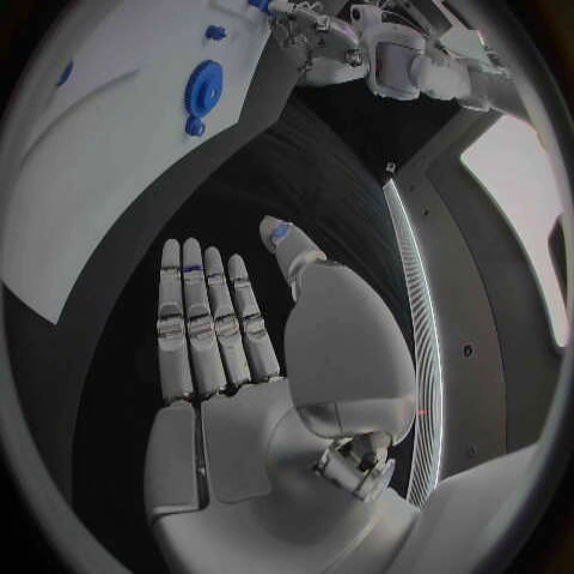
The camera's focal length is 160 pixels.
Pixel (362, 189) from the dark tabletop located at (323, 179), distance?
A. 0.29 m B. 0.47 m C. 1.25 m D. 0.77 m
D
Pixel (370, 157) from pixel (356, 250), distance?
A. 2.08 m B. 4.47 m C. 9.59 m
A
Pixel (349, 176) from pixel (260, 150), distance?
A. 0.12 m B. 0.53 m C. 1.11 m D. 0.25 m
C
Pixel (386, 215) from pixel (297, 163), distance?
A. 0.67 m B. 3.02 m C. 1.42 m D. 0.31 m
C
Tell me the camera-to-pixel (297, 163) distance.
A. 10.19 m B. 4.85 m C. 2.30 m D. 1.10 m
D
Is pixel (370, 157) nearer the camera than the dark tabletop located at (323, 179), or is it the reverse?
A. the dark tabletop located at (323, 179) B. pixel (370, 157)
A
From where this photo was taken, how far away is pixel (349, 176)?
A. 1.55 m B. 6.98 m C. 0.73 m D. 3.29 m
A
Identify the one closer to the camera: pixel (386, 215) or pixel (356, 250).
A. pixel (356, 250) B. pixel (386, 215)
A
